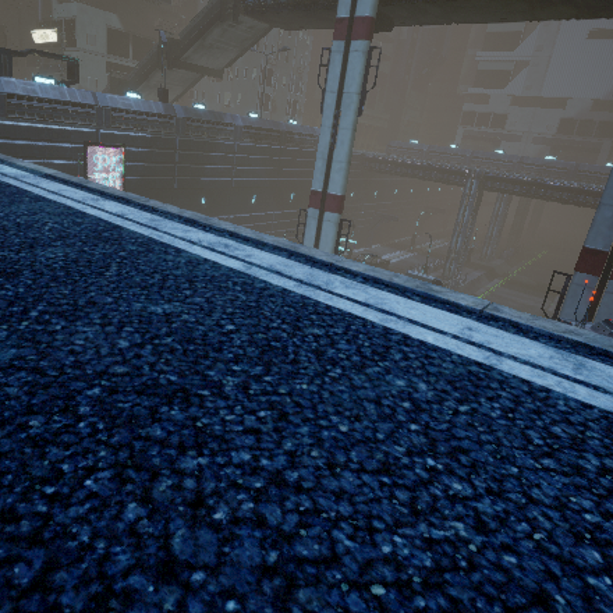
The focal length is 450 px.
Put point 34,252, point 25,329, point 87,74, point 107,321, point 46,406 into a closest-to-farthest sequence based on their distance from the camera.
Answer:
point 46,406, point 25,329, point 107,321, point 34,252, point 87,74

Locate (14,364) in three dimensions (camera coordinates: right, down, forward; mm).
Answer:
(-1183, 232, 1738)

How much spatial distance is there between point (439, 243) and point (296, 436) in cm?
7289

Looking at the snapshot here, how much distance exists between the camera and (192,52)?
3206cm

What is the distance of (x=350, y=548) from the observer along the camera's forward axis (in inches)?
48.1

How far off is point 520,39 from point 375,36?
2456 cm

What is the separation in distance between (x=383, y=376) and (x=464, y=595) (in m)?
1.04

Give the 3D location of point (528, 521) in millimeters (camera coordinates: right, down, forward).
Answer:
(663, 644, 1423)

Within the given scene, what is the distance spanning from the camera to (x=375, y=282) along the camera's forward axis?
11.8ft

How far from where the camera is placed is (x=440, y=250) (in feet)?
216

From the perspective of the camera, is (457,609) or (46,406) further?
(46,406)

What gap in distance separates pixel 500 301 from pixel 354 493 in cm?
5266

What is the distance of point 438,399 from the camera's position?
2.01 metres

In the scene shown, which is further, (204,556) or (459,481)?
(459,481)

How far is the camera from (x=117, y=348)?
198 centimetres

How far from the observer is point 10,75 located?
23.4m

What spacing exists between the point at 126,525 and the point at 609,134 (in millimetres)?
89467

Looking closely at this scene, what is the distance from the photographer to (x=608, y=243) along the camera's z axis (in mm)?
18902

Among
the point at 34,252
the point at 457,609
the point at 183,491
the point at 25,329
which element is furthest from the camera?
the point at 34,252

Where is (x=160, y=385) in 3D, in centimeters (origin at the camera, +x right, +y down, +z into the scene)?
(-59, 31, 177)

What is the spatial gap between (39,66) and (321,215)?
133 ft

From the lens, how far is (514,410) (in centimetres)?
203

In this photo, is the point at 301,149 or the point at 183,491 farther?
the point at 301,149
